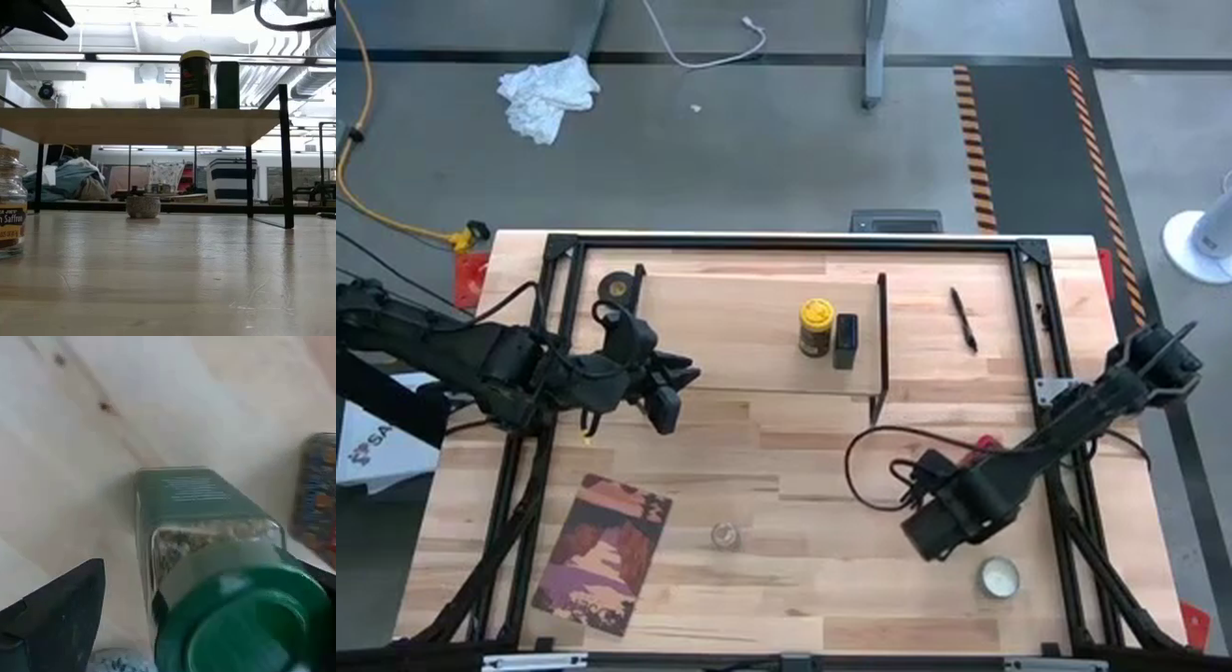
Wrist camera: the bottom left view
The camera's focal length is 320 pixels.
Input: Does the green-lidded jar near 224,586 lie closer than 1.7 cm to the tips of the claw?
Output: no
